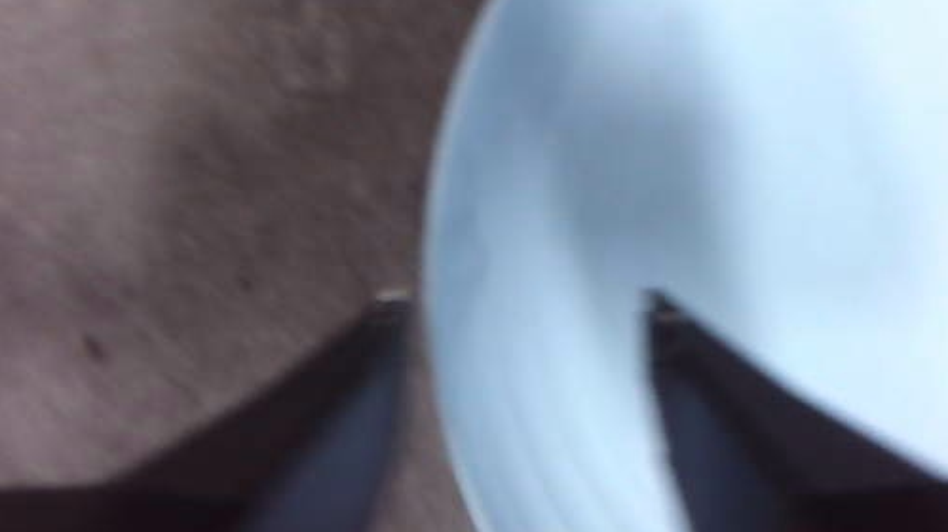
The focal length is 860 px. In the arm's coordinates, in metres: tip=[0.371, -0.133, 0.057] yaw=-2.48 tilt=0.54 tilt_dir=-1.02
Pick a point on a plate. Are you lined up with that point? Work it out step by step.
Plate: at (789, 76)
Where the gripper would land: (519, 340)
Error right in the image ≈ 0.056 m
Error up in the image ≈ 0.053 m
Image right, in the arm's axes = (cos(yaw), sin(yaw)) = (cos(-2.48), sin(-2.48)) = (-0.789, -0.614)
Image up, in the arm's axes = (-sin(yaw), cos(yaw)) = (0.614, -0.789)
Move = error right · image right + error up · image up = 0.056 · (-0.789, -0.614) + 0.053 · (0.614, -0.789) = (-0.012, -0.076) m
New position = tip + move = (0.371, -0.133) + (-0.012, -0.076) = (0.359, -0.209) m
Length of the move = √((-0.012)² + (-0.076)²) = 0.077 m
Lined up (within 0.02 m)? 0.077 ≥ 0.02, so no
